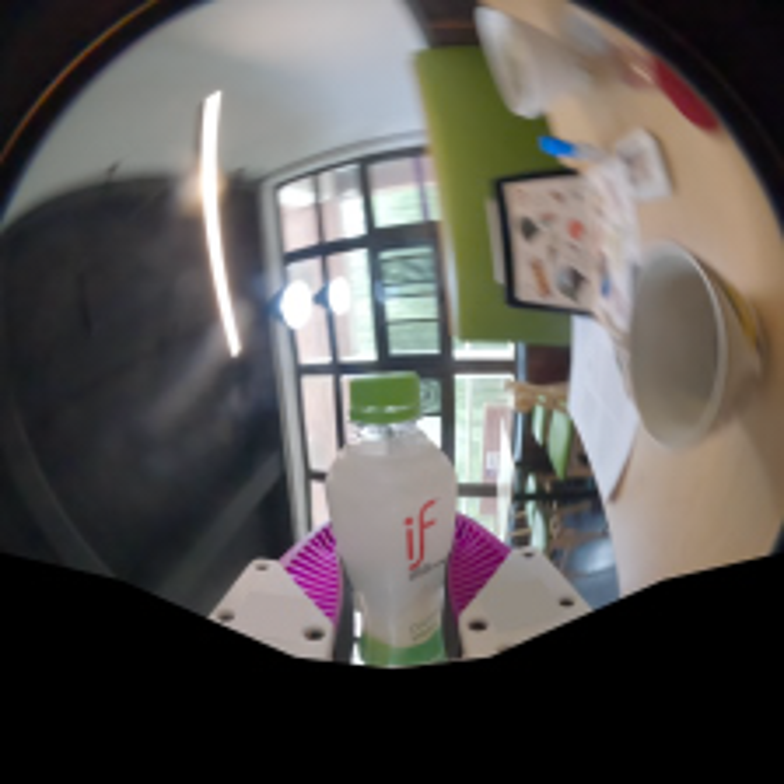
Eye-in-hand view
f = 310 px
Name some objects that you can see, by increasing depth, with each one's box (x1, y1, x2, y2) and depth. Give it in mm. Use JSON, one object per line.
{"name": "white paper sheet", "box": [567, 315, 637, 500], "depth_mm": 372}
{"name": "tablet with black frame", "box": [497, 168, 598, 315], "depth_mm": 393}
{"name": "green chair", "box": [546, 410, 592, 480], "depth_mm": 1566}
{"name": "green chair", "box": [532, 406, 553, 444], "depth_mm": 2260}

